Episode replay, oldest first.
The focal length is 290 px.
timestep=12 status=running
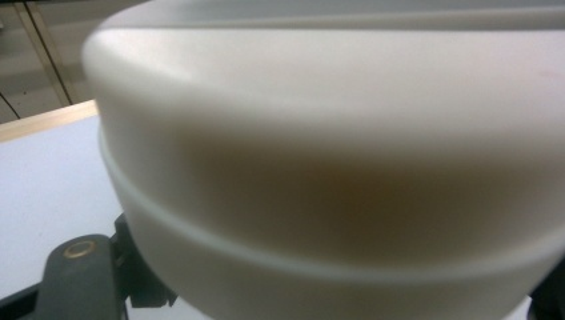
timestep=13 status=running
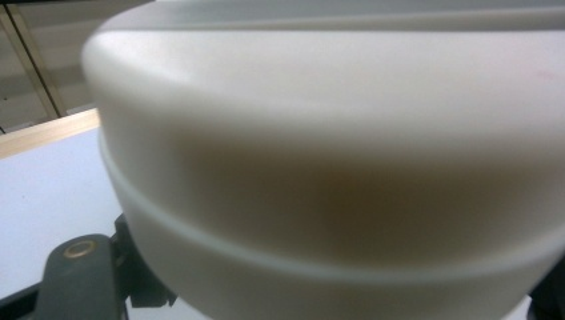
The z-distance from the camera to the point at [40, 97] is 116 cm.
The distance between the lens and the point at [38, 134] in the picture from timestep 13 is 34 cm.
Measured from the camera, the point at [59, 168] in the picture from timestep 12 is 26 cm away.
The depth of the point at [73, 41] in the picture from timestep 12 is 121 cm.
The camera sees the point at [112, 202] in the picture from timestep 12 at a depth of 23 cm.
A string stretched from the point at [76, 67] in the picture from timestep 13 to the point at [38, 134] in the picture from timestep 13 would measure 112 cm.
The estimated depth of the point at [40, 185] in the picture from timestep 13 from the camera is 24 cm.
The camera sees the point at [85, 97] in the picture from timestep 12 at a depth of 132 cm.
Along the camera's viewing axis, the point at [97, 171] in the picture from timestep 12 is 26 cm out.
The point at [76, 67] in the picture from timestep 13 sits 123 cm from the camera.
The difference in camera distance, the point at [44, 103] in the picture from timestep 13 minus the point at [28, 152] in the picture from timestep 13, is 90 cm.
